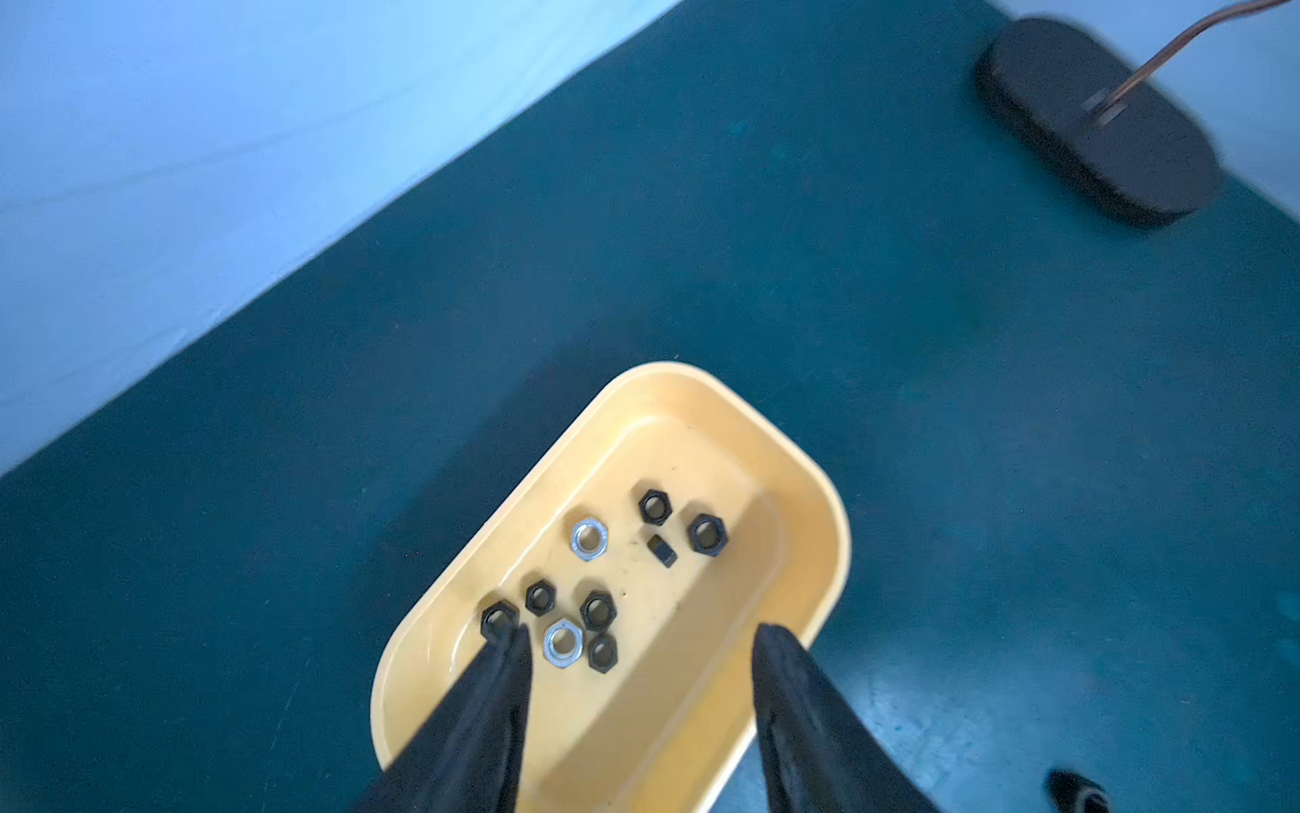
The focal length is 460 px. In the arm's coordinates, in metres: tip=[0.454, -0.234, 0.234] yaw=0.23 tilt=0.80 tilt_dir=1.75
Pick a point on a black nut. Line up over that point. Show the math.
Black nut: at (706, 529)
Where the gripper would land: (625, 589)
Offset right in the picture ≈ 0.053 m
Offset up in the picture ≈ 0.034 m
Picture right, in the arm's axes = (cos(yaw), sin(yaw)) = (cos(0.23), sin(0.23)) = (0.974, 0.228)
Picture up, in the arm's axes = (-sin(yaw), cos(yaw)) = (-0.228, 0.974)
Move = offset right × picture right + offset up × picture up = 0.053 × (0.974, 0.228) + 0.034 × (-0.228, 0.974) = (0.044, 0.045) m
Target = tip + move = (0.454, -0.234) + (0.044, 0.045) = (0.498, -0.189) m
Length of the move = √(0.044² + 0.045²) = 0.063 m
Lined up already (within 0.02 m)? 0.063 ≥ 0.02, so no
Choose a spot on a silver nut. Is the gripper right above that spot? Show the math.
Silver nut: at (562, 641)
Where the gripper would land: (625, 589)
Offset right in the picture ≈ -0.039 m
Offset up in the picture ≈ -0.029 m
Picture right, in the arm's axes = (cos(yaw), sin(yaw)) = (cos(0.23), sin(0.23)) = (0.974, 0.228)
Picture up, in the arm's axes = (-sin(yaw), cos(yaw)) = (-0.228, 0.974)
Move = offset right × picture right + offset up × picture up = -0.039 × (0.974, 0.228) + (-0.029) × (-0.228, 0.974) = (-0.031, -0.037) m
Target = tip + move = (0.454, -0.234) + (-0.031, -0.037) = (0.423, -0.271) m
Length of the move = √((-0.031)² + (-0.037)²) = 0.048 m
Lined up (within 0.02 m)? 0.048 ≥ 0.02, so no
